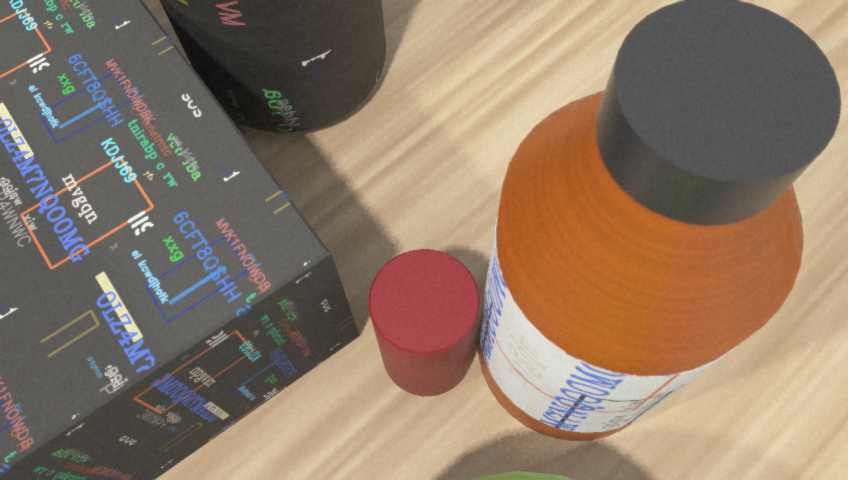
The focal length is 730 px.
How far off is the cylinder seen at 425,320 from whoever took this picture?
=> 17.2 cm.
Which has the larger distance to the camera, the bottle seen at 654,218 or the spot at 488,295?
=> The spot at 488,295.
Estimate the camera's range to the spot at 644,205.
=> 10.6 cm.
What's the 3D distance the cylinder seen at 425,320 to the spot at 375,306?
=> 1.2 cm.
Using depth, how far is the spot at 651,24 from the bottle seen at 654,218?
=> 2.8 cm.
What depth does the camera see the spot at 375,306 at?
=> 17.3 cm.
